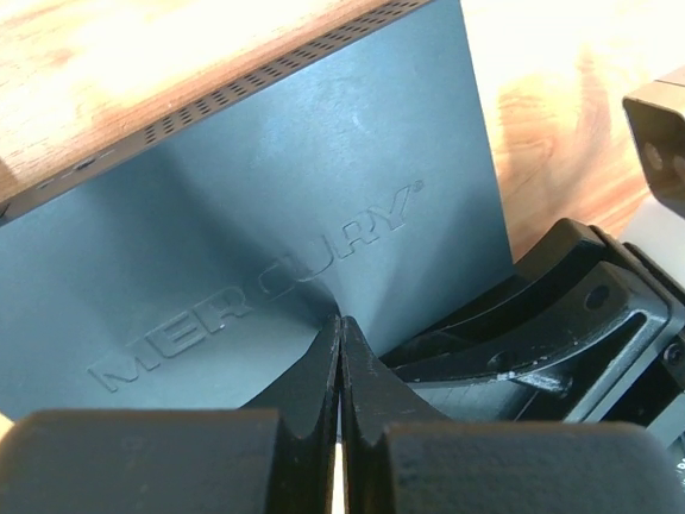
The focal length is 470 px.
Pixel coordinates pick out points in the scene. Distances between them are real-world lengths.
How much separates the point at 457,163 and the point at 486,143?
1.1cm

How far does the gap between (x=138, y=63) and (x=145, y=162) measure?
3.2 cm

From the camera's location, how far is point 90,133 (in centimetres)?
12.4

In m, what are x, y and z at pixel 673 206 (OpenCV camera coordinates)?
(0.110, -0.017, 0.153)

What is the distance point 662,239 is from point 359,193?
0.344 ft

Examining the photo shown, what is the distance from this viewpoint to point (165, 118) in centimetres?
12.5

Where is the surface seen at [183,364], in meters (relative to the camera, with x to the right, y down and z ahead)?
(-0.047, 0.032, 0.135)

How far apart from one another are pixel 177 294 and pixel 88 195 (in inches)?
1.33

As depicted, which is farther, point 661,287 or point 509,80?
point 509,80

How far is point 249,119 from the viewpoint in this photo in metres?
0.113

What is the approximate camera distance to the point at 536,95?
0.170 meters

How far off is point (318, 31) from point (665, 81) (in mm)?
107

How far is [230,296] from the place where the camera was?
5.18 inches

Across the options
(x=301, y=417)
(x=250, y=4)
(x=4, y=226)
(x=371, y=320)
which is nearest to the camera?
(x=301, y=417)

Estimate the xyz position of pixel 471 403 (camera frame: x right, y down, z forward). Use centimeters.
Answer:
(4.3, 4.9, 15.2)

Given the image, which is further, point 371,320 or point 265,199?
point 371,320

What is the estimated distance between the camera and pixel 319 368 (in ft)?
0.331

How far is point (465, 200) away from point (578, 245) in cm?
4.6

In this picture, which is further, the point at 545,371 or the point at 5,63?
the point at 545,371

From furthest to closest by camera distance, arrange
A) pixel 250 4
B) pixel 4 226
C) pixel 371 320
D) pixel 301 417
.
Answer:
pixel 371 320 > pixel 250 4 > pixel 4 226 > pixel 301 417

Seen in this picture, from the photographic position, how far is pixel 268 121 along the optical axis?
115 mm

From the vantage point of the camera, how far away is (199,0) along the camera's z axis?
4.72 inches

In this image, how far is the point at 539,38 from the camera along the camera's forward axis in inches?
6.32
